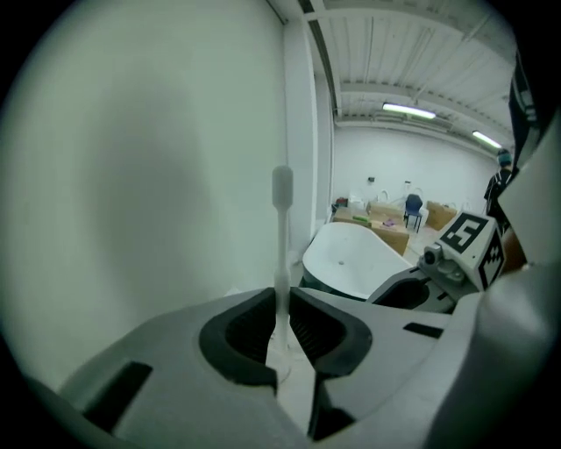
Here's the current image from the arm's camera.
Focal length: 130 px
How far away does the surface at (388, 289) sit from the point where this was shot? ~14.4 cm
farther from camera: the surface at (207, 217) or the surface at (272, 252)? the surface at (272, 252)
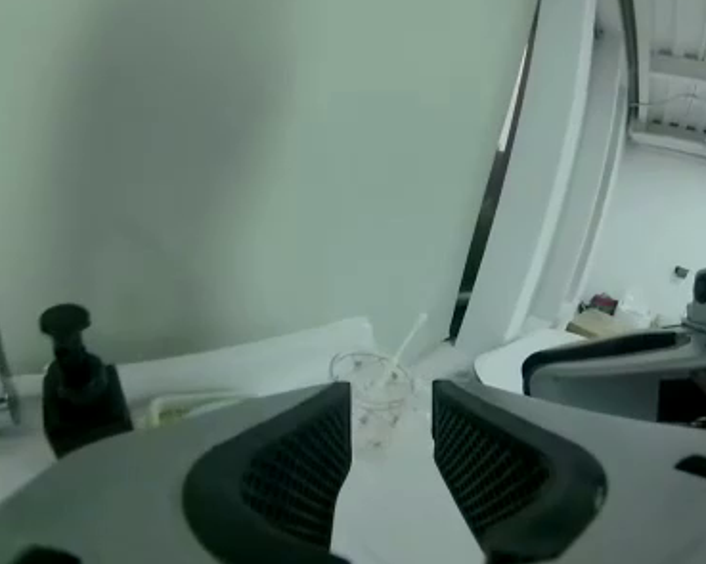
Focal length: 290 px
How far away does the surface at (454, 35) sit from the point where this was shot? ~50.6 cm
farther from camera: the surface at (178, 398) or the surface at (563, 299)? the surface at (563, 299)
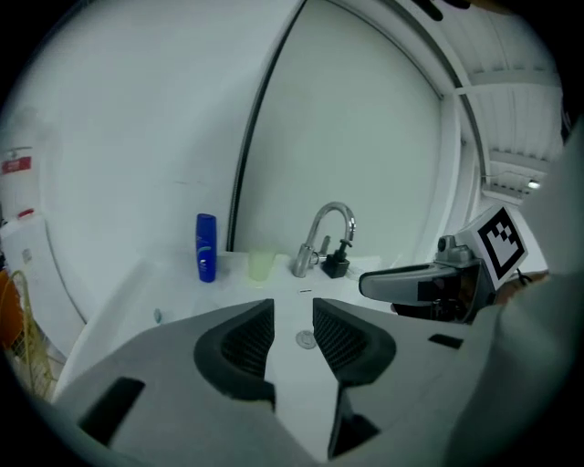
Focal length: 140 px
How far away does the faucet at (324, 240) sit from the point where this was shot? ~47.0 cm
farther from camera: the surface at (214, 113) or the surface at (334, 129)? the surface at (334, 129)
